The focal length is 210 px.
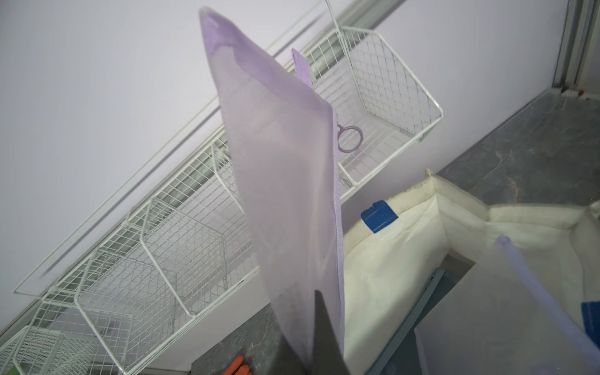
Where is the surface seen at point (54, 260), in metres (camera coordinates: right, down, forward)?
(-0.378, 0.109, 0.320)

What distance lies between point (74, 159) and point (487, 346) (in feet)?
1.697

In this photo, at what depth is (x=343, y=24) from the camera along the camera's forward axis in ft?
0.905

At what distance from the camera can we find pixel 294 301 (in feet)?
0.245

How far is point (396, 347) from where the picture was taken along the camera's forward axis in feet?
1.127

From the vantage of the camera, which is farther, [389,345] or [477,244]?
[389,345]

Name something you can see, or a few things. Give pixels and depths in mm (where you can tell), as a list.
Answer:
- lilac mesh pencil pouch [286,181]
- canvas bag [405,259]: 332 mm

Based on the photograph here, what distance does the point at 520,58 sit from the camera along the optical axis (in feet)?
1.330

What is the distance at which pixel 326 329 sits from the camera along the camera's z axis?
7.1 cm

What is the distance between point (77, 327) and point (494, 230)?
0.638 m

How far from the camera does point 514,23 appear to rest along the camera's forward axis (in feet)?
1.192

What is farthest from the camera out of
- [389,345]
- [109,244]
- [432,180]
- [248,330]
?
[248,330]

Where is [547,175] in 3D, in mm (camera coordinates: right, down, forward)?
(446, -16, 378)

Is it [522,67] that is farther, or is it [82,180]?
[522,67]

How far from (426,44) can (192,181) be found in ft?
1.356

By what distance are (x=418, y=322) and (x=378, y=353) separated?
82 millimetres

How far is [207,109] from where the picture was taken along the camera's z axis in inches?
11.28

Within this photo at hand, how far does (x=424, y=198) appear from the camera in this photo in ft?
0.857
